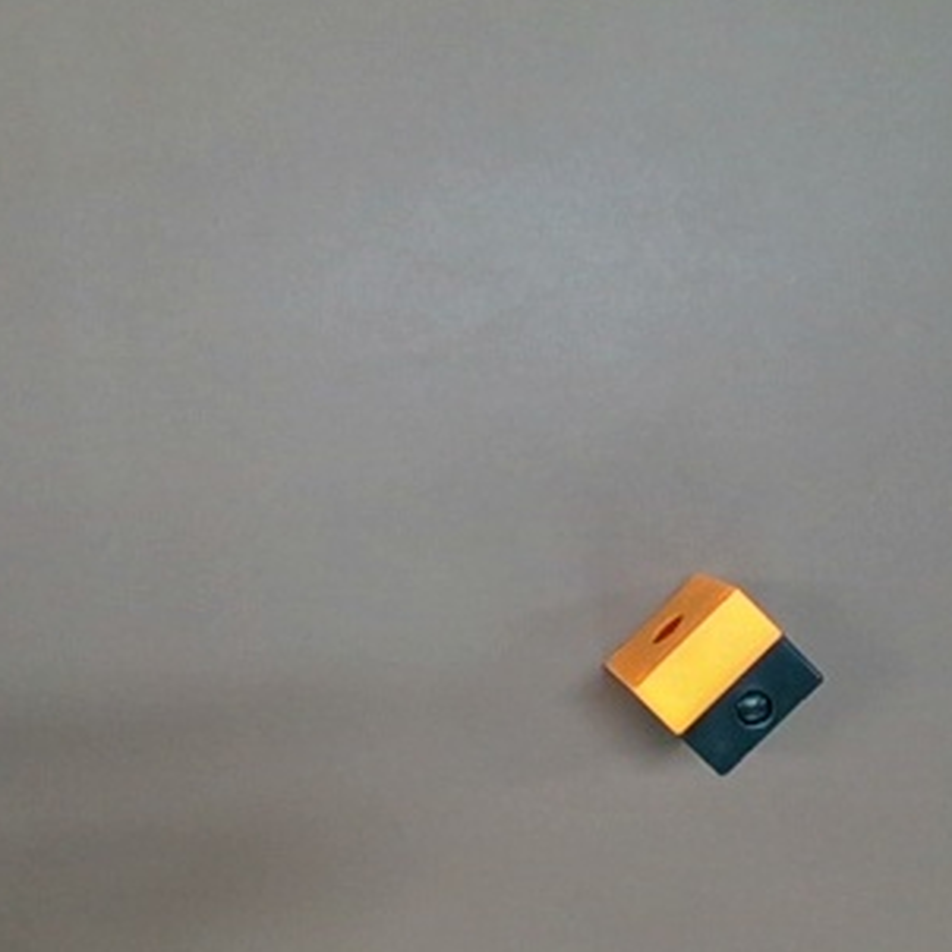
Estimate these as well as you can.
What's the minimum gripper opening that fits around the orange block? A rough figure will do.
~0.07 m

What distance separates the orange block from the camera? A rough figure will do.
~0.59 m

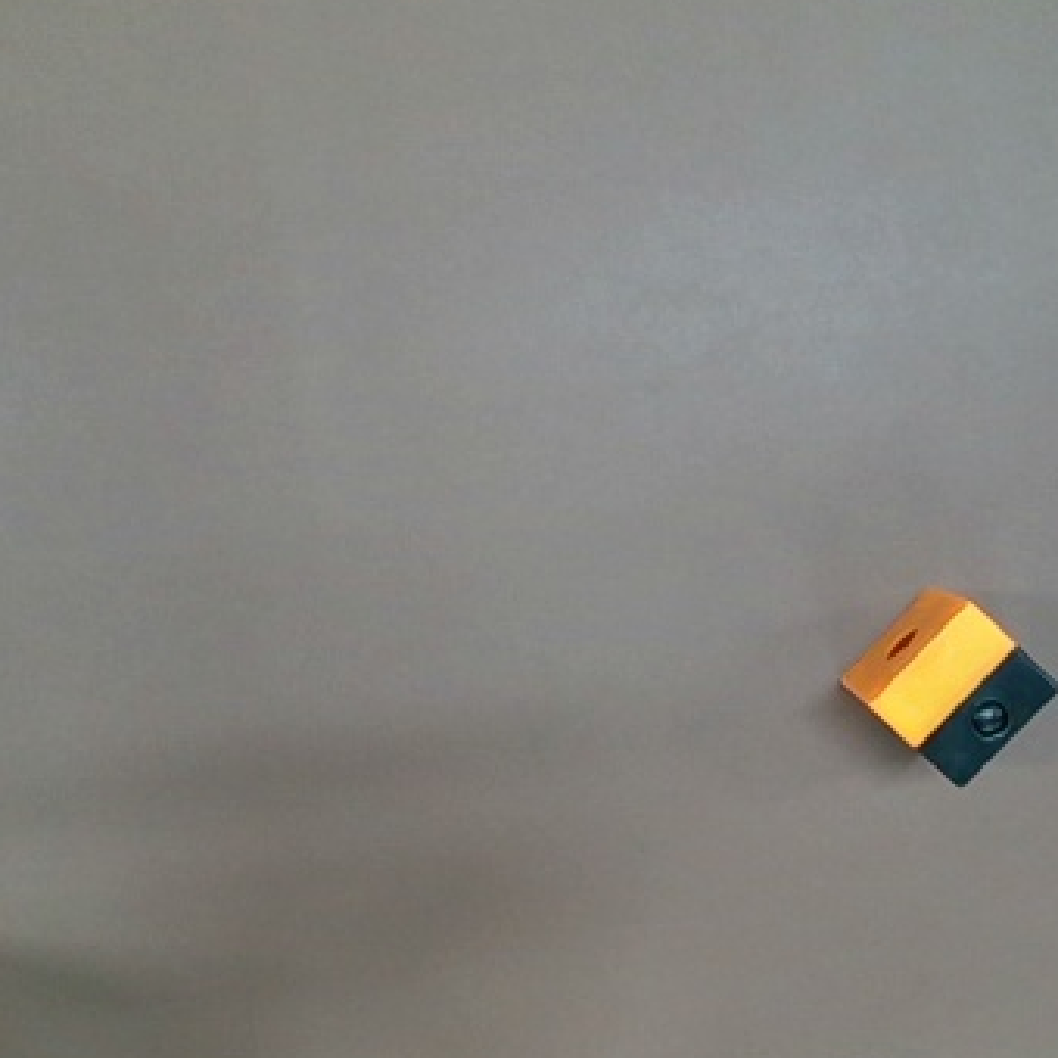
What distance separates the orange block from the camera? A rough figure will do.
~0.59 m

